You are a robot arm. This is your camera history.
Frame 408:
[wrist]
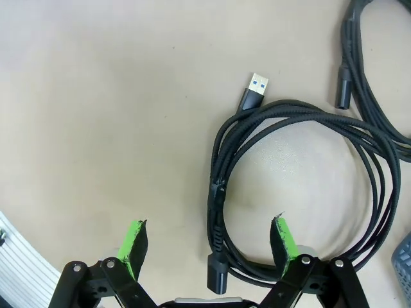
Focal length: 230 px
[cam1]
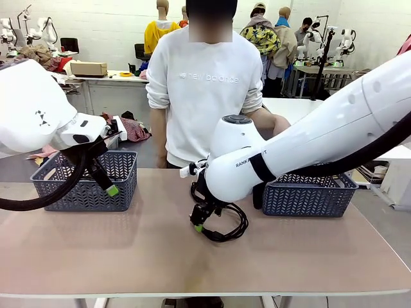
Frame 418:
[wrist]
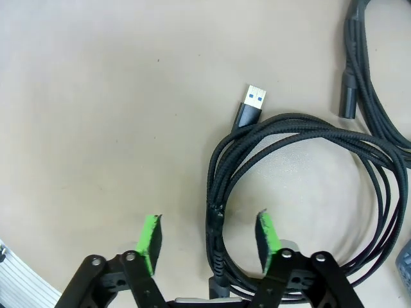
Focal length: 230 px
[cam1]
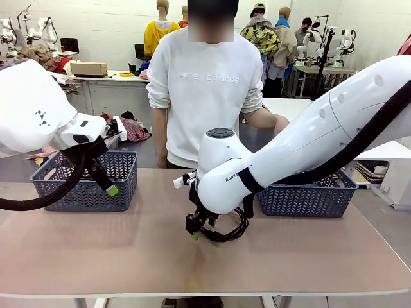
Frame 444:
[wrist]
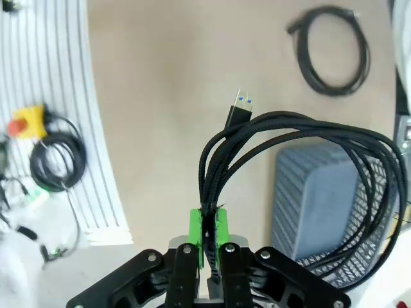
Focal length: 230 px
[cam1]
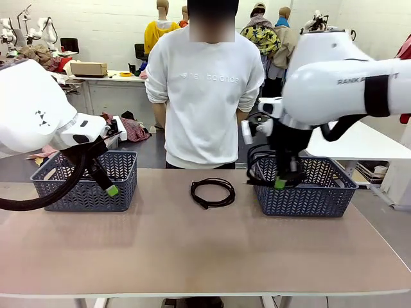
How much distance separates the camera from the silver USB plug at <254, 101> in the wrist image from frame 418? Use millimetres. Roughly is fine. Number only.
141
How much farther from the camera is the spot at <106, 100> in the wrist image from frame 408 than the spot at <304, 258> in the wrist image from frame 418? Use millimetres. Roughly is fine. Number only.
66
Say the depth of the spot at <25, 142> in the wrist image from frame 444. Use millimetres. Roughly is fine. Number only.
454
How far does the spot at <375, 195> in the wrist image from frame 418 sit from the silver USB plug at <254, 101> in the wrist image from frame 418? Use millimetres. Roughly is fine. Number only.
139
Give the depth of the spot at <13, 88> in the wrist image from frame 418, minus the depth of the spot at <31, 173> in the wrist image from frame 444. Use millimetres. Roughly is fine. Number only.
-317
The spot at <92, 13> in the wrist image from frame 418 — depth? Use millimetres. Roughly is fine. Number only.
126
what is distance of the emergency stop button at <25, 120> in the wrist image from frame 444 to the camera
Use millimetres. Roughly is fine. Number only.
400
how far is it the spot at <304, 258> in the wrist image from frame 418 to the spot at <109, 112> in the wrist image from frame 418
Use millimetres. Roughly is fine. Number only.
144
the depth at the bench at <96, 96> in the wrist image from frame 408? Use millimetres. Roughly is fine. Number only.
161
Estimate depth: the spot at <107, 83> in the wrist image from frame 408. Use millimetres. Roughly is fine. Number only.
158
